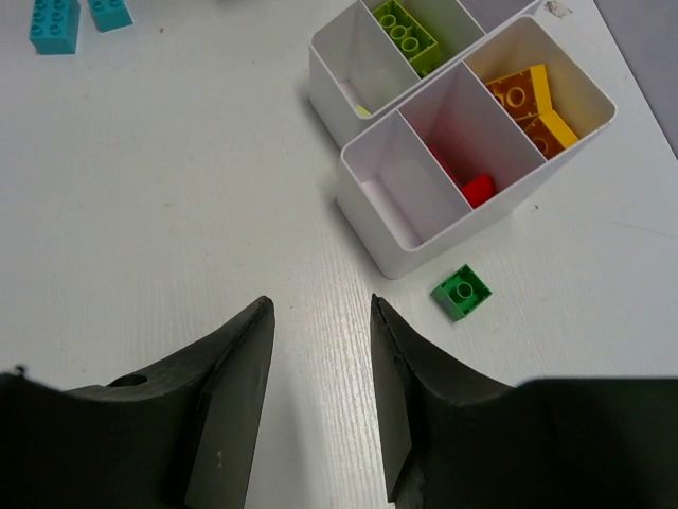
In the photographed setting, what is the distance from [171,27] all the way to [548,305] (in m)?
0.453

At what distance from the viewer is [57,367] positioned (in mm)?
305

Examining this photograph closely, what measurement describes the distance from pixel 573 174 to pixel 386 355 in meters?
0.382

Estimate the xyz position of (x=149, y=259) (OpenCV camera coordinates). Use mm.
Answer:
(-155, -1, 339)

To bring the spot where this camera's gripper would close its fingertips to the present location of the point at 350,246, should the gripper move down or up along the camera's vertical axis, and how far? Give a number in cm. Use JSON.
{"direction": "up", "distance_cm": 2.9}

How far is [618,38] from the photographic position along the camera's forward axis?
46.1cm

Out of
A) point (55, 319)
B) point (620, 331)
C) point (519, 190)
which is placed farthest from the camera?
point (620, 331)

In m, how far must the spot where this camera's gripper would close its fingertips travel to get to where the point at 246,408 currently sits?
0.052

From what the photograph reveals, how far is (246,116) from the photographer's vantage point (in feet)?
1.287

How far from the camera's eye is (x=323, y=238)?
0.357 metres

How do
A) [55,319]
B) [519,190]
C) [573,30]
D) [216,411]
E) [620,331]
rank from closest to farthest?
1. [216,411]
2. [519,190]
3. [55,319]
4. [620,331]
5. [573,30]

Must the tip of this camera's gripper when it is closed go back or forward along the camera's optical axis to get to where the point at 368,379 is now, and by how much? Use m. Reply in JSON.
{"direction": "forward", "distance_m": 0.171}

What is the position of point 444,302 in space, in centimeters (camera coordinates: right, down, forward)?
(8.5, 3.4, 33.6)

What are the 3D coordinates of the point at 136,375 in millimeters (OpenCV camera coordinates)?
(-39, 22, 80)

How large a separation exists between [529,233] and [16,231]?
1.439 ft

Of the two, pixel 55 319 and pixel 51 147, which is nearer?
pixel 55 319

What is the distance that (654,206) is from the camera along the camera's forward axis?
0.393 meters

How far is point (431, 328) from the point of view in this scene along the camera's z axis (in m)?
0.338

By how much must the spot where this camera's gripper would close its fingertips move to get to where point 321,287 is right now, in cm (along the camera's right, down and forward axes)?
(-0.8, 0.6, 19.2)

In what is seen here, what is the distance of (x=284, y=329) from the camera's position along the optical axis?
328 millimetres

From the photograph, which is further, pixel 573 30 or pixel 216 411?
pixel 573 30

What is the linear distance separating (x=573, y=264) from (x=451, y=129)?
0.540ft

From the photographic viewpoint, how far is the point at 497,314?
13.62 inches

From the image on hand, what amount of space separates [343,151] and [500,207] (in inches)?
4.92

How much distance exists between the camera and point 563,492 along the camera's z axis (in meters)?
0.032

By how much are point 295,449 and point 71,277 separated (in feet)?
0.727

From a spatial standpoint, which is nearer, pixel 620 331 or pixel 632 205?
pixel 620 331
